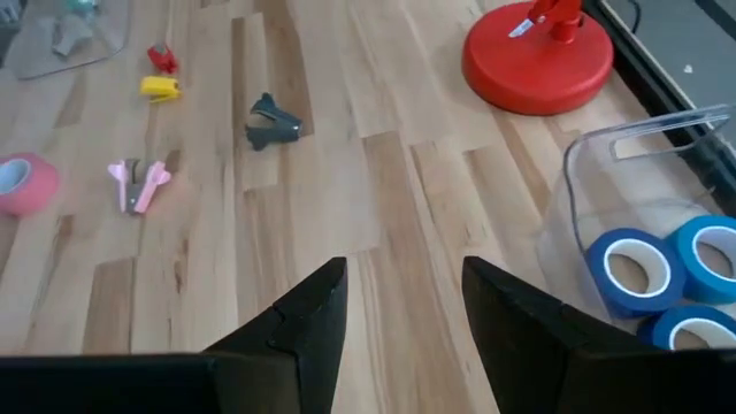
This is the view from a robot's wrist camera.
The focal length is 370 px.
1. Depth to the dark remover located at (273, 121), please. (Unit: inches) Number only.
15.1
2. Now determine: pixel (625, 322) or pixel (289, 69), which is farther from the camera?
pixel (289, 69)
3. how far away is pixel (151, 38) from the camera in this shot
(Unit: inches) Number only.
19.5
4. Depth reading at pixel (179, 177)? (Unit: inches) Number only.
14.9
5. What distance is pixel (626, 370) from the camera at? (Unit: inches) Number only.
1.9
